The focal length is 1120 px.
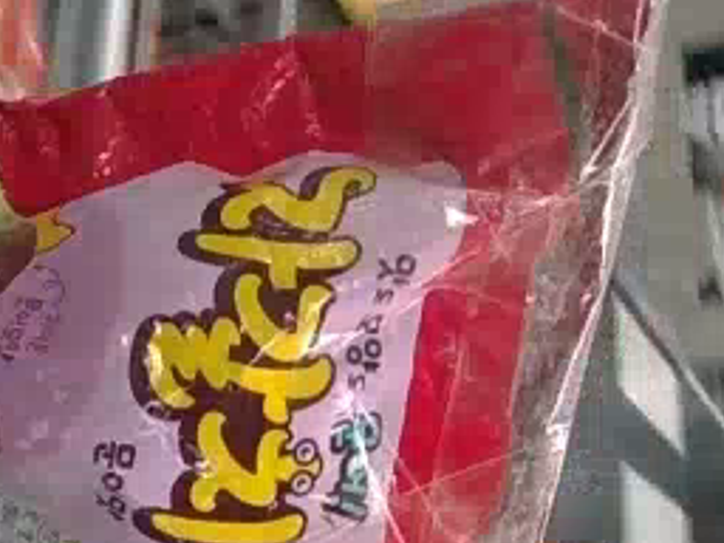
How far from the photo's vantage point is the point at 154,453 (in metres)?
0.153

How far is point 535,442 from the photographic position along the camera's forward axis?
0.165 meters

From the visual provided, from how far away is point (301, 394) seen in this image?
0.155 metres

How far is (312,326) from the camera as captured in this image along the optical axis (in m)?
0.156

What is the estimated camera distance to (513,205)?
0.163 metres

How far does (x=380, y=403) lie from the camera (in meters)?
0.159

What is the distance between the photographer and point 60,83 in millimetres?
504

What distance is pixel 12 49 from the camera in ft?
1.574

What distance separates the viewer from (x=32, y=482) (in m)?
0.156

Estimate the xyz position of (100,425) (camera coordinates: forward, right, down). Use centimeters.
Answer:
(15.4, -3.7, 2.2)
